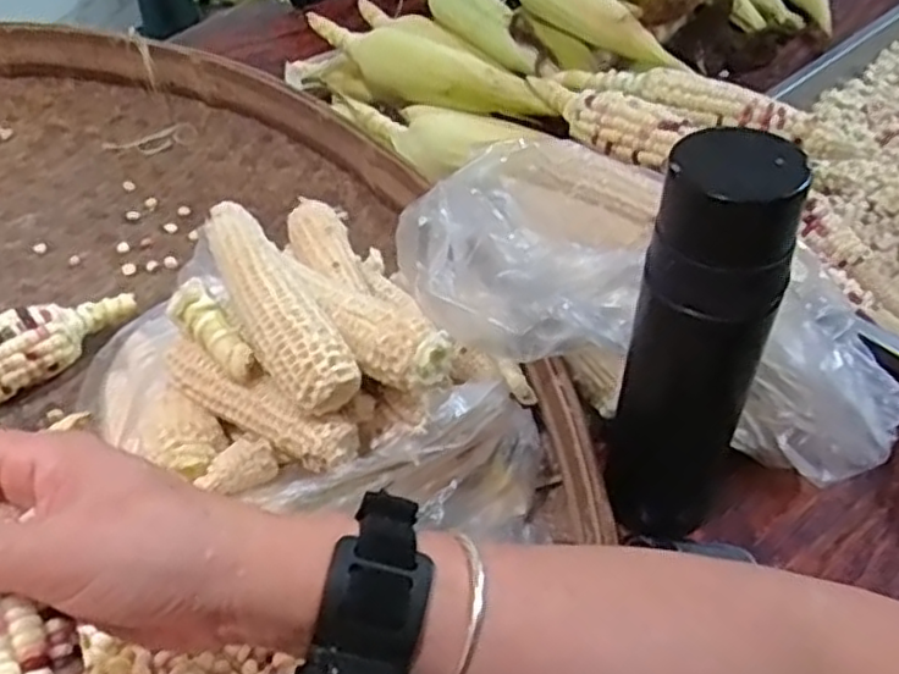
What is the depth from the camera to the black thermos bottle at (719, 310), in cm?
43.7
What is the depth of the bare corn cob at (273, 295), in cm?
42.9
